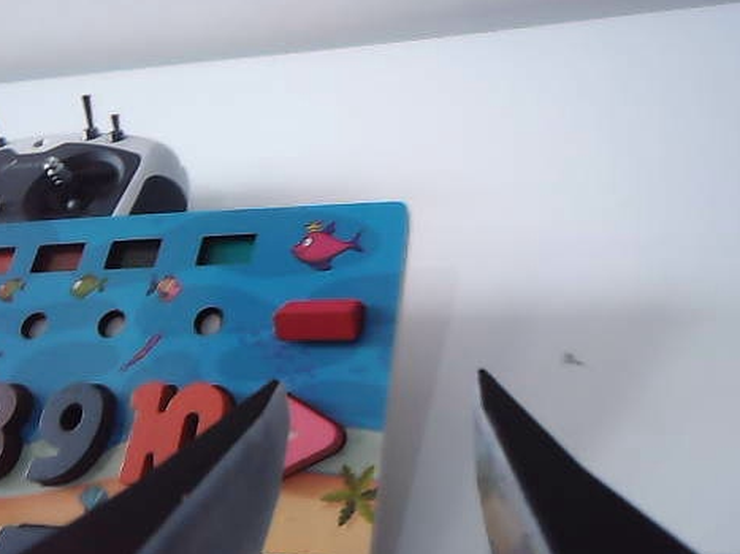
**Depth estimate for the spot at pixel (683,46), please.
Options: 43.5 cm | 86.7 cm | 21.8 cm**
43.5 cm

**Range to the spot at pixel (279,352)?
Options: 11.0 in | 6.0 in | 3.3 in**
11.0 in

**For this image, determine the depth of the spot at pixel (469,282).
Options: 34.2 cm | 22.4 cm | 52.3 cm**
34.2 cm

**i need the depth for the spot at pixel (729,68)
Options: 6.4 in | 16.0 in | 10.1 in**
16.0 in

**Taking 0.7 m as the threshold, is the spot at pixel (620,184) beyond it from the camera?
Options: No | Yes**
No

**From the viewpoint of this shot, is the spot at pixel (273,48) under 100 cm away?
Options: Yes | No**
Yes

